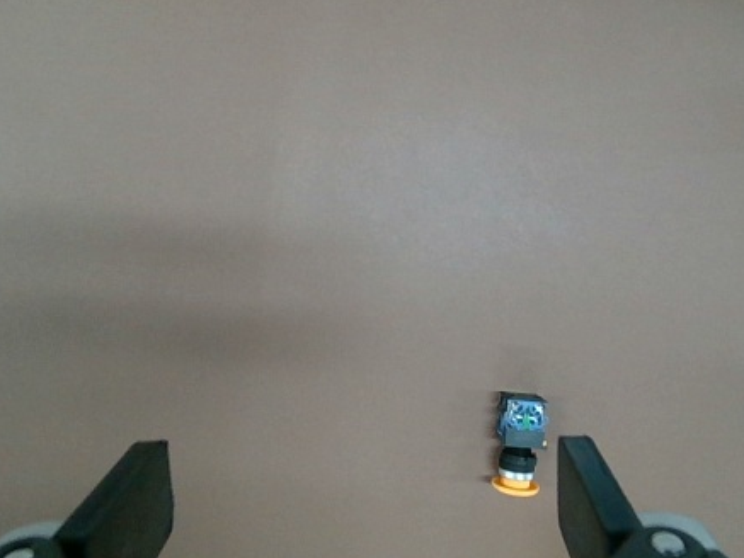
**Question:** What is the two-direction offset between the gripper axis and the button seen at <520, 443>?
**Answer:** You'd move 10.5cm to the right and 17.0cm down.

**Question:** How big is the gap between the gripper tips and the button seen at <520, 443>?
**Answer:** Something like 40.2cm.

